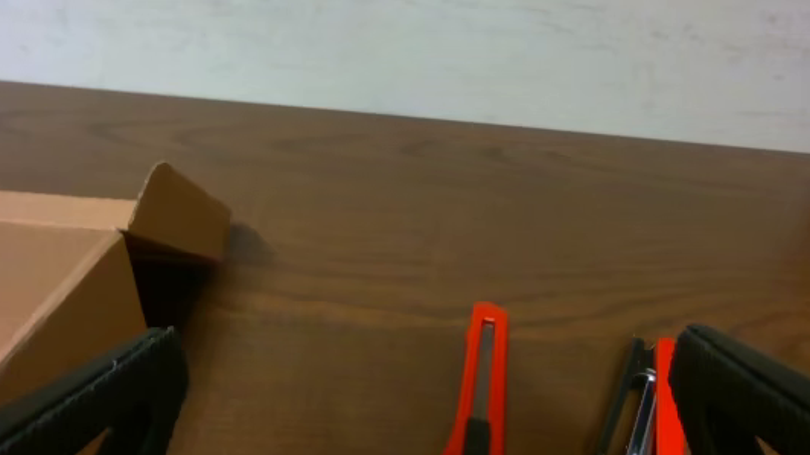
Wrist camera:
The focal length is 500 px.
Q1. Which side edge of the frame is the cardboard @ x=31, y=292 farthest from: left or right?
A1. Right.

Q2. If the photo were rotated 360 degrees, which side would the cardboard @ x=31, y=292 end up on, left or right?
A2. Left.

